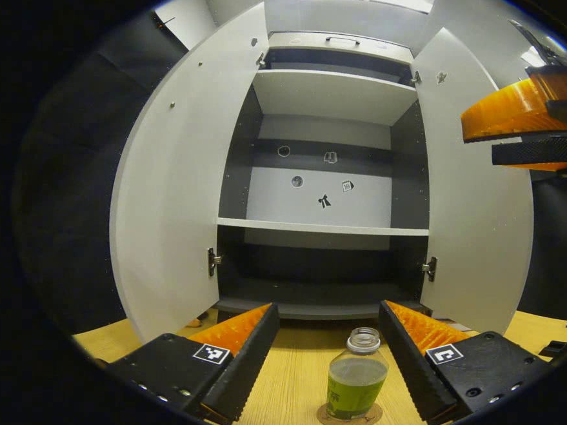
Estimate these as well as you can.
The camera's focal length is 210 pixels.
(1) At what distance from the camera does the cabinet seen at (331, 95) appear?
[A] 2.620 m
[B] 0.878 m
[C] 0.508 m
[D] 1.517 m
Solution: [C] 0.508 m
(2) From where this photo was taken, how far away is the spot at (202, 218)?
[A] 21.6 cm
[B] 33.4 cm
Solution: [B] 33.4 cm
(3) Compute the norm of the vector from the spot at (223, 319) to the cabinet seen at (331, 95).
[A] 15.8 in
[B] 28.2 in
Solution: [B] 28.2 in
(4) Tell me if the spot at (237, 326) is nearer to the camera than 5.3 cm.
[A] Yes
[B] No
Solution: [B] No
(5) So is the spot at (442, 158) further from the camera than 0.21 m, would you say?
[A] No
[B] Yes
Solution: [B] Yes
